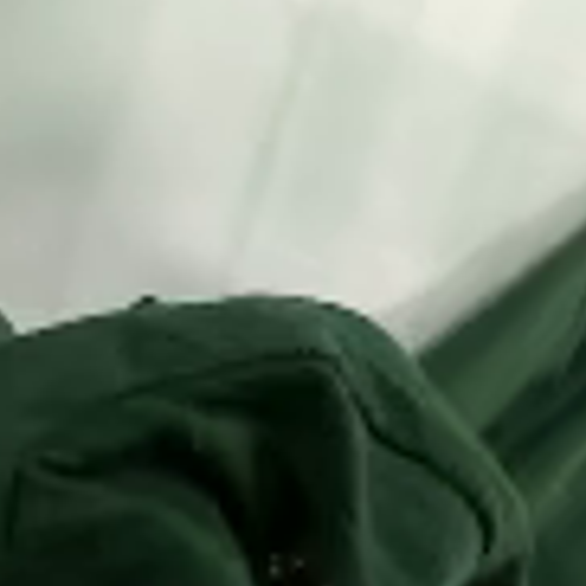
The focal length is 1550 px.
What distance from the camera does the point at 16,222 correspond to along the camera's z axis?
0.765 ft

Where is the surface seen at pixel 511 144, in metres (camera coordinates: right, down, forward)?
(0.050, -0.034, 0.360)

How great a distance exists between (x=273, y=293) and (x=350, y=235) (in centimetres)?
2.6

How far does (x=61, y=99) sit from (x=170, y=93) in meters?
0.025

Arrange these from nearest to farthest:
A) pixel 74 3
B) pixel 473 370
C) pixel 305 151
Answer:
pixel 74 3
pixel 305 151
pixel 473 370

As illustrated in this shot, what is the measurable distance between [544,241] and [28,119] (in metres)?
0.195

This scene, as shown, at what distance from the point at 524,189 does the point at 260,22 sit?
126mm

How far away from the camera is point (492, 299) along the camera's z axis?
379 millimetres

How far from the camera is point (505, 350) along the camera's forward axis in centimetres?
37.9

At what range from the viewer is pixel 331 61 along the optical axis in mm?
288

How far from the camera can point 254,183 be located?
28.1 cm

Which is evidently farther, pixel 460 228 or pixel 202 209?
pixel 460 228

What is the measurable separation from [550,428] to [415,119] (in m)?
0.136

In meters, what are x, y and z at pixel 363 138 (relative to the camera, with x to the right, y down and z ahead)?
(0.014, -0.030, 0.306)

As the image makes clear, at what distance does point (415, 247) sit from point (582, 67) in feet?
0.240

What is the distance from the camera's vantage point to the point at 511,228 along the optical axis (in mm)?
375

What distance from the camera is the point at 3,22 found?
0.218 m

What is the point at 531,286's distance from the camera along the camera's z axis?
1.280 feet

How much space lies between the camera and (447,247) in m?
0.351

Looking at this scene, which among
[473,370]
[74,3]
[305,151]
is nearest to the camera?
[74,3]

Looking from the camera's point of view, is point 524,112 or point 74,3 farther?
point 524,112

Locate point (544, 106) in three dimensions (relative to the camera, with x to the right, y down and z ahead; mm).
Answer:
(59, -44, 367)
